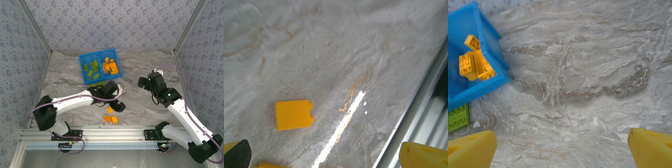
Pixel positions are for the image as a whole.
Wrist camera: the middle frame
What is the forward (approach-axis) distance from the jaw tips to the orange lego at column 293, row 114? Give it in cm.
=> Roughly 8.1 centimetres
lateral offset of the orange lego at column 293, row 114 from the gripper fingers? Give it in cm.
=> 3.3 centimetres to the left
